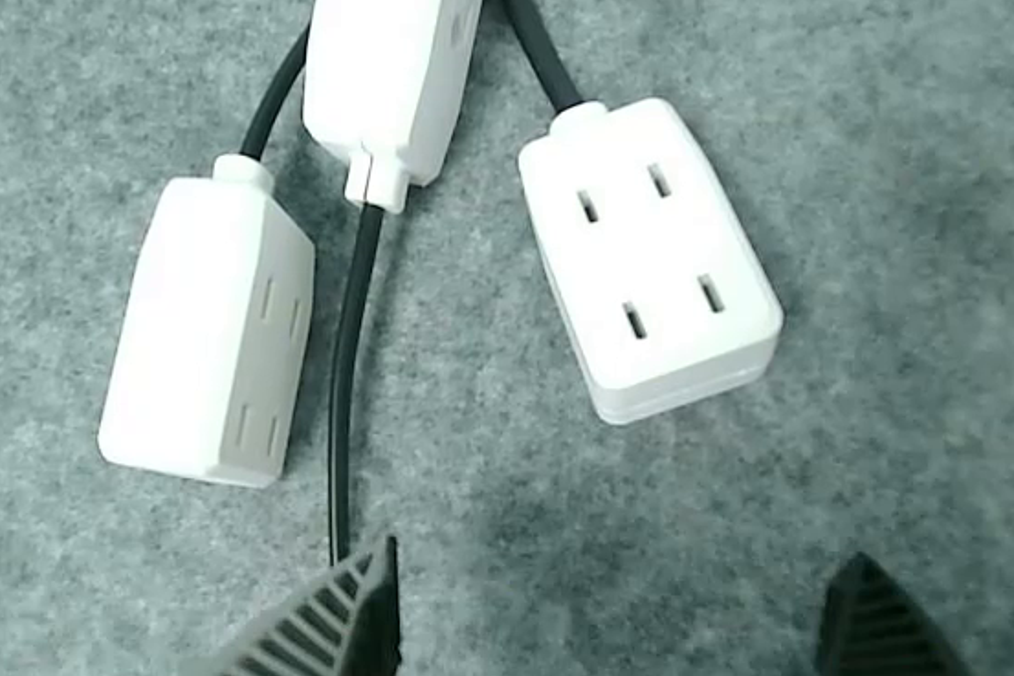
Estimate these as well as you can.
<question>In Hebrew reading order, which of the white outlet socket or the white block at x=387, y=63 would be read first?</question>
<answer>the white outlet socket</answer>
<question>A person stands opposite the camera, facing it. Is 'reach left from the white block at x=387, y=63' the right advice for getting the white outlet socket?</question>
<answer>yes</answer>
